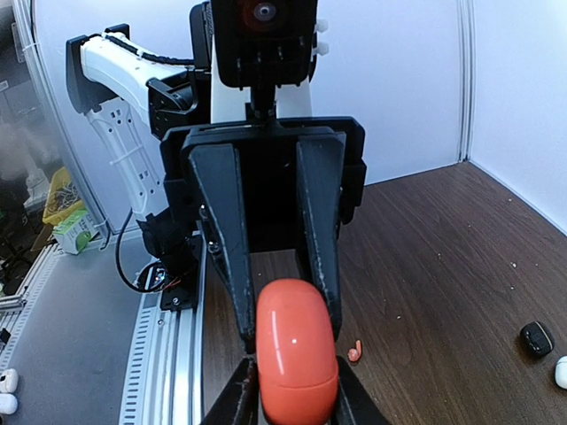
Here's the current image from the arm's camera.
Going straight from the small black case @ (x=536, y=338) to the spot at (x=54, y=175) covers 138.9 centimeters.
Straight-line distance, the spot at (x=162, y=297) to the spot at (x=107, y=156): 36.6 centimeters.
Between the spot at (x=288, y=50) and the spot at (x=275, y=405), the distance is 11.1 centimeters.
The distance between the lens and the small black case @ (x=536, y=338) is 27.8 centimeters.
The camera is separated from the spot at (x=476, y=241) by 47.9 centimeters.
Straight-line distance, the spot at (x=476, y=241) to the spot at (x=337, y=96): 42.2 centimeters.
